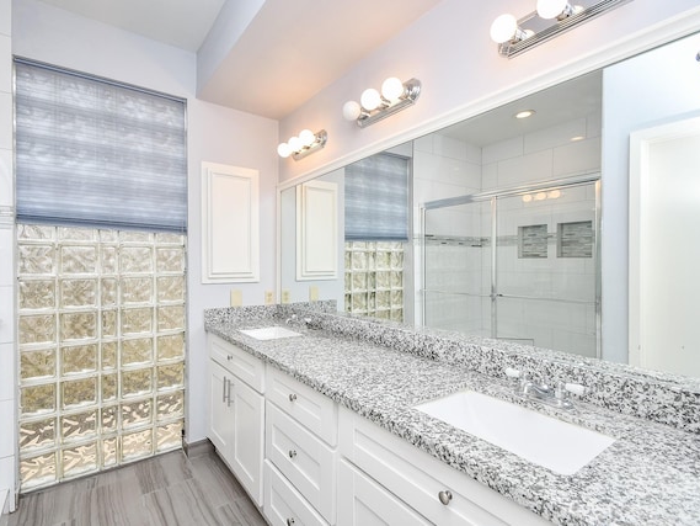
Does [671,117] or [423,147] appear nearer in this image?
[671,117]

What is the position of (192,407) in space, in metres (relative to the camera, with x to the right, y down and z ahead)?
(-1.01, 0.93, 2.36)

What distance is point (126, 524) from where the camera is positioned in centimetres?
173

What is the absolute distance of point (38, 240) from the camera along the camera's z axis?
1.89 m

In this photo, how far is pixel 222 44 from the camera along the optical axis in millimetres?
1939

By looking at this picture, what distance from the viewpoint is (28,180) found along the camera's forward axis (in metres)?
1.85

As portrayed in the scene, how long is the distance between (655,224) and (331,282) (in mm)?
1607

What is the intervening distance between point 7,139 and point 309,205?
155 cm

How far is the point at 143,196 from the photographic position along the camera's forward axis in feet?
7.17

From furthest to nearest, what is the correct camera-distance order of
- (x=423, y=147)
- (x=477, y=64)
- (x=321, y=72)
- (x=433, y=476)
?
(x=321, y=72)
(x=423, y=147)
(x=477, y=64)
(x=433, y=476)

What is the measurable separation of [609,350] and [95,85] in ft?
8.86

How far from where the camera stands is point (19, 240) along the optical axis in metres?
1.84

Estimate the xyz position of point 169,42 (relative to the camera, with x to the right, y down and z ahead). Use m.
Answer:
(-1.10, -1.34, 2.23)

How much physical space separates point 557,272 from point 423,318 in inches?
23.9

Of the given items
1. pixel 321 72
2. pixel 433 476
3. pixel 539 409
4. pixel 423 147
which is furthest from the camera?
pixel 321 72

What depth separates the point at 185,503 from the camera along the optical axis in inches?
74.3

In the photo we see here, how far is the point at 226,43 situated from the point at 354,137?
0.80 meters

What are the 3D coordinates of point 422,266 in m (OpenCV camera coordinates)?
(0.34, 0.02, 1.76)

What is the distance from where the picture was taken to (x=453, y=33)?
1.47 metres

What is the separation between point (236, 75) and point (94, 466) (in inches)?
93.1

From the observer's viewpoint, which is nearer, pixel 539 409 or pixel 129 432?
pixel 539 409

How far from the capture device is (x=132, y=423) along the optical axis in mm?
2203
